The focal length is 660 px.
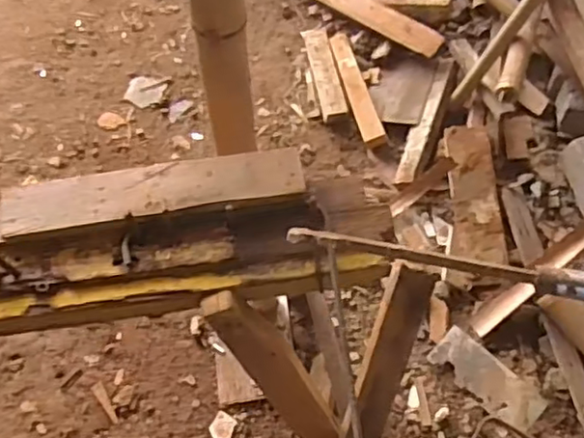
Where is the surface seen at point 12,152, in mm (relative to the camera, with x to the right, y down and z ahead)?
(-732, -173, 1714)

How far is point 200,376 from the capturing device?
142.4 cm

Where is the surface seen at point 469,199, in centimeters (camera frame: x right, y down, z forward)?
(41.2, -4.6, 152.1)

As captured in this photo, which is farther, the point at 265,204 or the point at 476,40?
the point at 476,40

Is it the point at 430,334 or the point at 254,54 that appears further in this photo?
the point at 254,54

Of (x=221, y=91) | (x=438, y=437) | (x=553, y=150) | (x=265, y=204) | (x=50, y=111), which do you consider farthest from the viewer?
(x=50, y=111)

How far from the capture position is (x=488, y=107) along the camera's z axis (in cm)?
160.7

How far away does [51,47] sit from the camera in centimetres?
189.0

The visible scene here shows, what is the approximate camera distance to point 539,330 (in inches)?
56.30

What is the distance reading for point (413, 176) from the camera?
1.557 meters

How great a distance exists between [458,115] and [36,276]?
125.1 cm

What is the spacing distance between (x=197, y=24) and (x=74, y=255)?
0.274 metres

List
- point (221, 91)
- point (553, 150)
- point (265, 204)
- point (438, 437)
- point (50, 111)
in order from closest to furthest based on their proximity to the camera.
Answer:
point (265, 204) → point (221, 91) → point (438, 437) → point (553, 150) → point (50, 111)

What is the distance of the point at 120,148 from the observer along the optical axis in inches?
67.46

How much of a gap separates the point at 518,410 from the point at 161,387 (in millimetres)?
751

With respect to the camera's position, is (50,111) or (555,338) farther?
(50,111)

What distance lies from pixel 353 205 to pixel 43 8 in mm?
1637

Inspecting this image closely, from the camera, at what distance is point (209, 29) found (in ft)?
2.262

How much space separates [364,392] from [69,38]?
1.458m

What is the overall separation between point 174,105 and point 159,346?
678 mm

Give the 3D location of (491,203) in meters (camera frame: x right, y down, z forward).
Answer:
(0.463, -0.037, 1.521)

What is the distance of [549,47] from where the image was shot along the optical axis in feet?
5.200

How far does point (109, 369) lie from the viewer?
142.4cm
